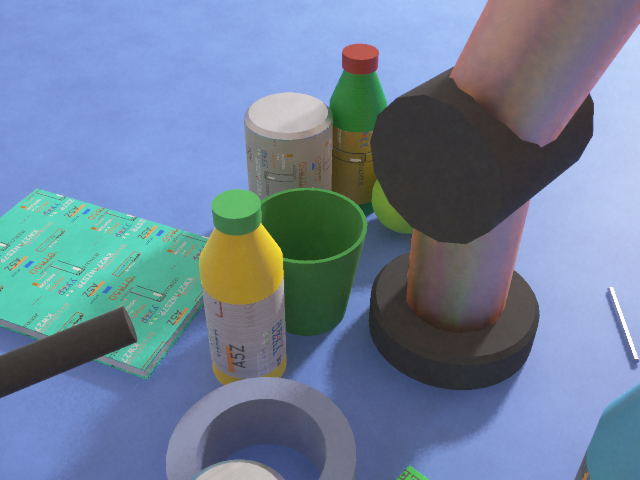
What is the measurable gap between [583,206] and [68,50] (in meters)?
0.660

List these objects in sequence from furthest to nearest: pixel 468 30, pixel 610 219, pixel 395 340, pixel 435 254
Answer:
pixel 468 30 > pixel 610 219 > pixel 395 340 > pixel 435 254

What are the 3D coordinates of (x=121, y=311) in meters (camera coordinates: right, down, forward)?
(-0.110, 0.040, 0.403)

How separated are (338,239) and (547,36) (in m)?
0.257

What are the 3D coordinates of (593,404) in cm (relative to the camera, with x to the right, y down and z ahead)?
(19.2, 11.6, 51.1)

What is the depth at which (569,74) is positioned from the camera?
0.366m

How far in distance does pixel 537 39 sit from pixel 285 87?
53.5cm

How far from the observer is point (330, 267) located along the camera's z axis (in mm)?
502

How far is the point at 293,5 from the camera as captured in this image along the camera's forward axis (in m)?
1.053

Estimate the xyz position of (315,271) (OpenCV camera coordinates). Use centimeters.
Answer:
(-0.3, 2.2, 50.0)

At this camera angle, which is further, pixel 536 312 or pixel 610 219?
pixel 610 219

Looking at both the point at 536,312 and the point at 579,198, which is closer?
the point at 536,312

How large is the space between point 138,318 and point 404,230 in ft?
0.775

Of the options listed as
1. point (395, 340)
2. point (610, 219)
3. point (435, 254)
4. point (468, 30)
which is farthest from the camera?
point (468, 30)

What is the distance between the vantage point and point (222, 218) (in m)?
0.434

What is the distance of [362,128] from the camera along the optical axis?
612 millimetres

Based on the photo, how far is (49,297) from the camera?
574 millimetres

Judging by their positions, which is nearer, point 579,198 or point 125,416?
point 125,416

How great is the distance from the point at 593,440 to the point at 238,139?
52.7 cm

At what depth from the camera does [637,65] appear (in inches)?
35.94

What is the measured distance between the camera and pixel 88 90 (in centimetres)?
85.5

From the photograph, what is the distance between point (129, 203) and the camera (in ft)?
2.253

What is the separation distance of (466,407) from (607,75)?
0.558 metres
